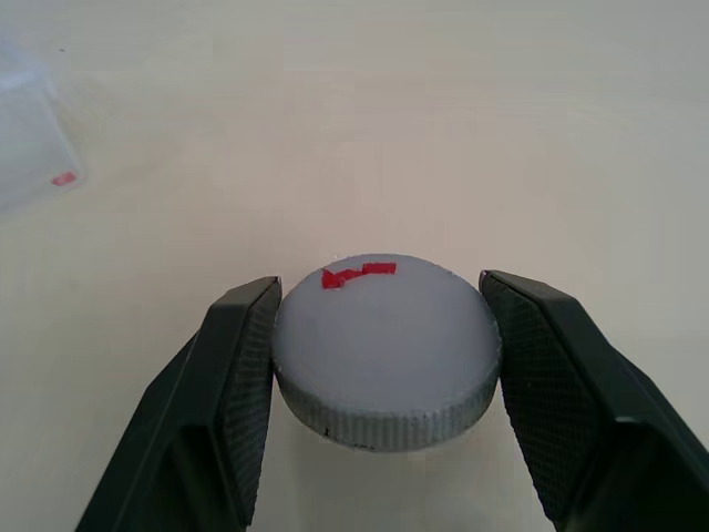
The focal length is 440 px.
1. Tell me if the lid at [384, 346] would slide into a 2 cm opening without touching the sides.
nope
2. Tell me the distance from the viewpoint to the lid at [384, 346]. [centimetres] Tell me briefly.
Approximately 8 cm.
